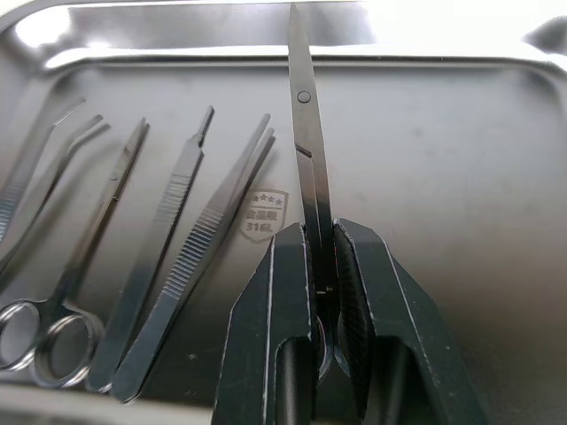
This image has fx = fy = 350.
(1) Is the surface at <415, 42> set back farther from the camera than the surface at <438, 158>? Reply YES or NO.
Solution: YES
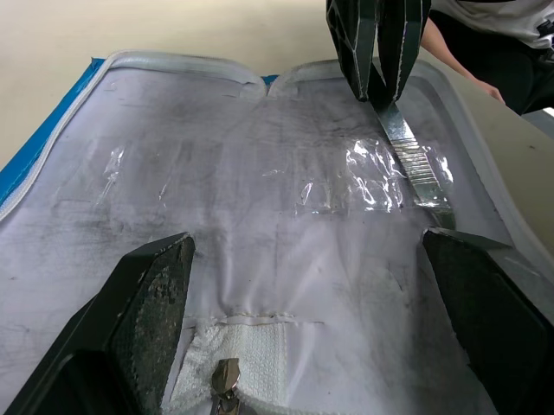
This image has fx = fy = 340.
(2) Is the surface at <270, 220> set back farther from the camera than the surface at <20, 335>? Reply YES or NO.
Solution: YES
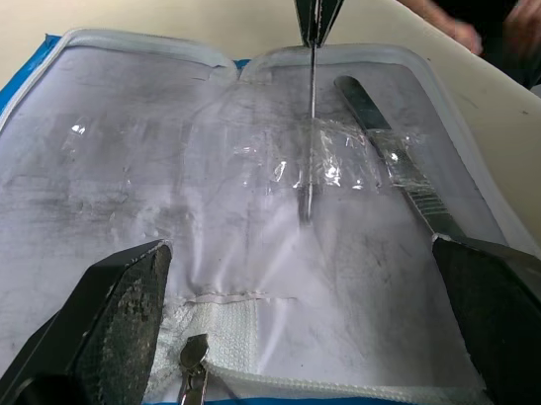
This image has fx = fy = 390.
(3) Is the surface at <202, 283> set back farther from the camera than the surface at <300, 162>? Reply YES or NO.
Solution: NO
